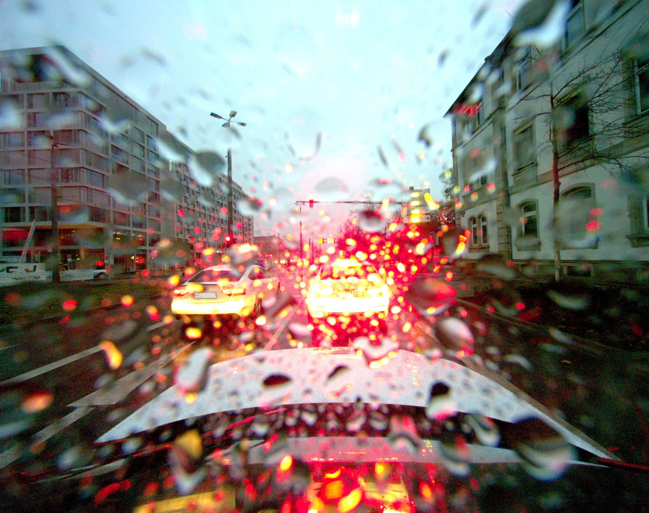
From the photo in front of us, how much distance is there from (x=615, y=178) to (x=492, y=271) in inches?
283

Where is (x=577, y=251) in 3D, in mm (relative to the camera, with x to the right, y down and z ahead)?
(9811, -130, 9610)

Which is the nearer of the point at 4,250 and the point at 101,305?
the point at 101,305

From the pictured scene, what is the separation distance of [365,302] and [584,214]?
9999 millimetres

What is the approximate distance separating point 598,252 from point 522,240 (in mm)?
3684

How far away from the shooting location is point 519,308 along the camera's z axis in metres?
5.95

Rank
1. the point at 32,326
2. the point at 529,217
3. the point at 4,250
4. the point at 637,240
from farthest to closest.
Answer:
the point at 4,250
the point at 529,217
the point at 637,240
the point at 32,326

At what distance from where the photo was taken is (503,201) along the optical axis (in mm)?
13233

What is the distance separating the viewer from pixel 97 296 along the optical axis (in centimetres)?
1055

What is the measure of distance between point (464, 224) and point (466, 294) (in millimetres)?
10854

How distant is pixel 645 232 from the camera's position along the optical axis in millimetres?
7618

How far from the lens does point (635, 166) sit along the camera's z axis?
7.65 meters

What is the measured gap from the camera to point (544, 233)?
434 inches

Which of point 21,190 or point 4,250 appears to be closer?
point 21,190

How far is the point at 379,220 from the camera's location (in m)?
16.8

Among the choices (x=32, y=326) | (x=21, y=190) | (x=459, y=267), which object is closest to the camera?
(x=32, y=326)

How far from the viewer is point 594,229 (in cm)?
895

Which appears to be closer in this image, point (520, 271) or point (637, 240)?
point (637, 240)

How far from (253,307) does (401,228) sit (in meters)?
13.1

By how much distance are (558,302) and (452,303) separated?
2.78m

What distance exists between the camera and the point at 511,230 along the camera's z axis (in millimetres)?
13106

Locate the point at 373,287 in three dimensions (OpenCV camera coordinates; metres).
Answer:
(0.92, 0.66, 4.99)

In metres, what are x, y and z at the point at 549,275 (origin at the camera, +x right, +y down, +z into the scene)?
(9.84, 0.91, 10.83)
